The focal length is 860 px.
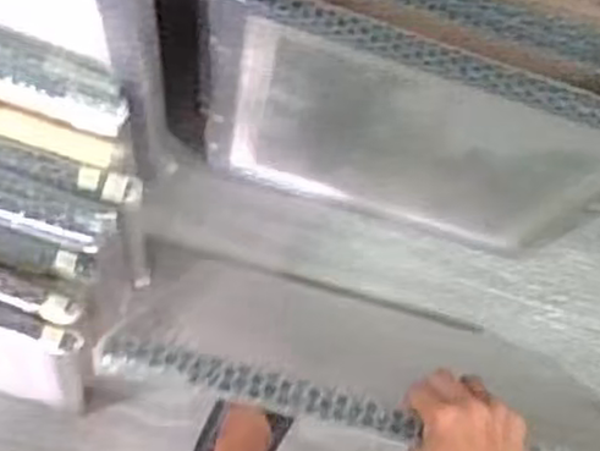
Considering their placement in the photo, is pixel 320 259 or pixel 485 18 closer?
pixel 485 18

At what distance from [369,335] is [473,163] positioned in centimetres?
24.1

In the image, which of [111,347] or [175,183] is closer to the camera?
[111,347]

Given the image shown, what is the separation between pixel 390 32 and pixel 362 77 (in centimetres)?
8.0

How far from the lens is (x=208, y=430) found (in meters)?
1.242

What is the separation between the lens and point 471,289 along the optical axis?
124.2cm

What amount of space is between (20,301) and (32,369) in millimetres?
400

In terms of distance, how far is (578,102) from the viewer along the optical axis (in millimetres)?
735

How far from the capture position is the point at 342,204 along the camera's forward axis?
1.188 metres

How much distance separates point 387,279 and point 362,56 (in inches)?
20.84

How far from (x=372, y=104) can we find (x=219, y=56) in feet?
0.513

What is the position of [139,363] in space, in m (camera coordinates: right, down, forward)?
(-0.107, 0.093, 0.604)

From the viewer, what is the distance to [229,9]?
740 millimetres

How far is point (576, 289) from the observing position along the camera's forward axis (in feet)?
4.106

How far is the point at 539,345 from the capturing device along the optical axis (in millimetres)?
1275

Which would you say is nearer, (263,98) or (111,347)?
(111,347)

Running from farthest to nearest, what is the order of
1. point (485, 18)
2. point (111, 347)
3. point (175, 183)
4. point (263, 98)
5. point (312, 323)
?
point (175, 183), point (312, 323), point (263, 98), point (485, 18), point (111, 347)

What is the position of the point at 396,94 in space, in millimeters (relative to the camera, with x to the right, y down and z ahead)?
(91, -124, 805)

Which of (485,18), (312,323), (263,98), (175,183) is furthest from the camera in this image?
(175,183)

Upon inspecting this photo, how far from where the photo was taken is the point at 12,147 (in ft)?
2.759

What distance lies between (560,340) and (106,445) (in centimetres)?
66.5

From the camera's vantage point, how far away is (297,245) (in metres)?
1.220

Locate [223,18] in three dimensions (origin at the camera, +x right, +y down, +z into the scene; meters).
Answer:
(-0.068, -0.183, 0.767)
